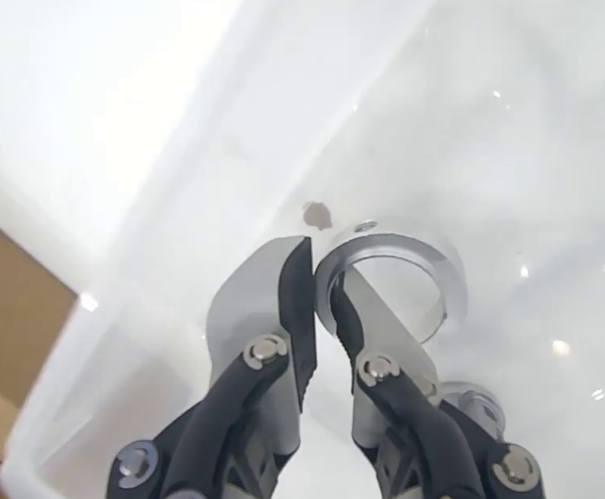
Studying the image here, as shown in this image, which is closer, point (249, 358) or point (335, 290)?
point (249, 358)

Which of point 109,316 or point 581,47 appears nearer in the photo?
point 581,47

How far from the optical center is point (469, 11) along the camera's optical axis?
12.1cm

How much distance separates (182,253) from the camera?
0.17 metres

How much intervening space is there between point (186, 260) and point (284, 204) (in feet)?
0.18

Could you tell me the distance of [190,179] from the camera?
0.16 m

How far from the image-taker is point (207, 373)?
7.58 inches

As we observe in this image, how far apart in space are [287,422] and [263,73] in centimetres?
11.6

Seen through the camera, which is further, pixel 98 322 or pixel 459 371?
pixel 98 322

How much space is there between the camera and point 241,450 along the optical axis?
75 millimetres

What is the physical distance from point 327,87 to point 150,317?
134 millimetres

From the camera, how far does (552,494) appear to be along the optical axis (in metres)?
0.18

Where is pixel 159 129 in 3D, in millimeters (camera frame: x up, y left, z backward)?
(48, 57, -154)

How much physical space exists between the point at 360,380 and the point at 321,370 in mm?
94

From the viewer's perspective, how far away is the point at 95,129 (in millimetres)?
159

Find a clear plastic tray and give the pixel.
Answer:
[135, 294]

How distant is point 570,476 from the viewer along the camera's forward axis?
171mm

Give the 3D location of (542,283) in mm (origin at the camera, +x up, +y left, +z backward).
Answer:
(-13, -92, -145)

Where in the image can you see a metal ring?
[395,264]
